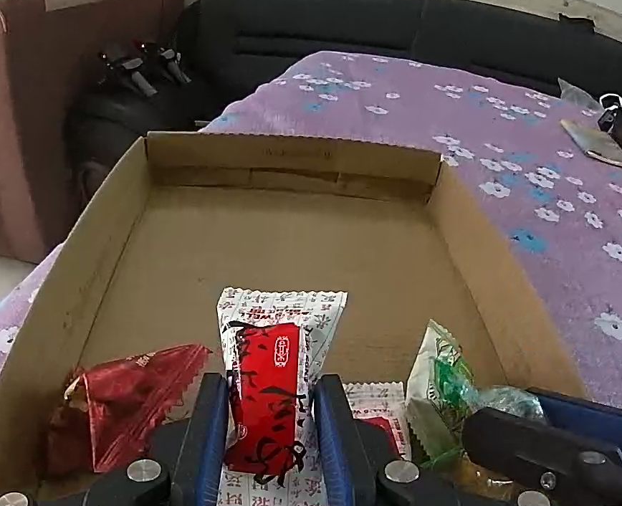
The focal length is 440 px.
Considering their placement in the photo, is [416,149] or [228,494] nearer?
[228,494]

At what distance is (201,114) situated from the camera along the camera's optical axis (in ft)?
4.46

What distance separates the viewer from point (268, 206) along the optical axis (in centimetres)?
27.4

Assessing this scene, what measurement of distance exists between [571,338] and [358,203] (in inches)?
6.24

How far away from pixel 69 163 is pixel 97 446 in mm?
1332

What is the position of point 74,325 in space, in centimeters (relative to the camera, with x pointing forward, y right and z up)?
(16.6, -10.0, -3.0)

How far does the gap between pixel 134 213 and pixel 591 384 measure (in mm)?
270

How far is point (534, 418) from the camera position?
0.406 ft

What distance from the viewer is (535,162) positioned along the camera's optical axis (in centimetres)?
39.4

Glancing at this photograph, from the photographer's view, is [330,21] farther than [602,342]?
Yes

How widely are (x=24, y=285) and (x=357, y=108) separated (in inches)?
14.39

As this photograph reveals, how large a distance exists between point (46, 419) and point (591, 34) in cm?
183.7

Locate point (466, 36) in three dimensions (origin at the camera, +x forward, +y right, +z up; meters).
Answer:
(1.312, 0.543, 0.736)

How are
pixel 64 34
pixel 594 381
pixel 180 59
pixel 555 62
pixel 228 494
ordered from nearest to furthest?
pixel 228 494, pixel 594 381, pixel 64 34, pixel 555 62, pixel 180 59

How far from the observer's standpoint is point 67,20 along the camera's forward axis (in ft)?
3.25

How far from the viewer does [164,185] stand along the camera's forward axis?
278 mm

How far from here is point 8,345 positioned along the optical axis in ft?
0.55

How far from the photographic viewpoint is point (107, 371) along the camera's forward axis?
0.12 metres

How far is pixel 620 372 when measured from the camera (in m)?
0.19

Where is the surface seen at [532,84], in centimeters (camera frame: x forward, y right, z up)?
(130.9, 77.7, 58.4)

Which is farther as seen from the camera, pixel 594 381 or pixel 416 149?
pixel 416 149

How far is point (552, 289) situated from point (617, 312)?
0.164 feet

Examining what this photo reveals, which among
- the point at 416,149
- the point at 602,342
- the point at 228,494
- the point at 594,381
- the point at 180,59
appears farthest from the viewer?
the point at 180,59
